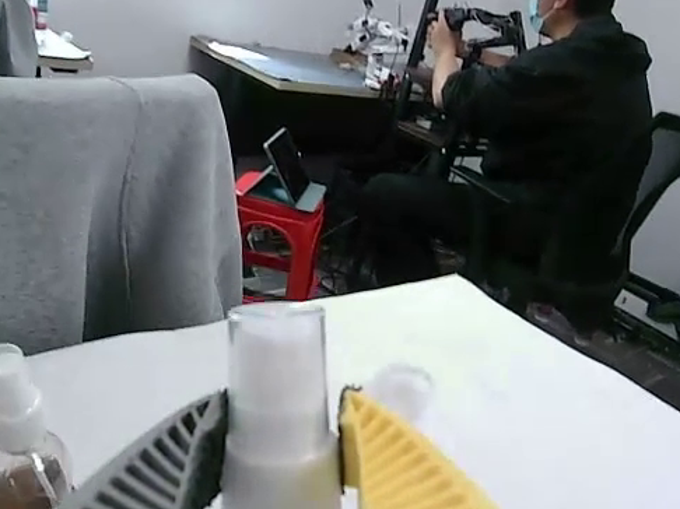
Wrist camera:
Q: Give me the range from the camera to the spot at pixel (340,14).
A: 2.84 meters
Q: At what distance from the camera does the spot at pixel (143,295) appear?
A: 0.58 meters
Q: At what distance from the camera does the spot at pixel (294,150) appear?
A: 2.06 meters
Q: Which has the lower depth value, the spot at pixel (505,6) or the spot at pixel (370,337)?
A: The spot at pixel (370,337)
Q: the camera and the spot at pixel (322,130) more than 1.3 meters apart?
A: Yes
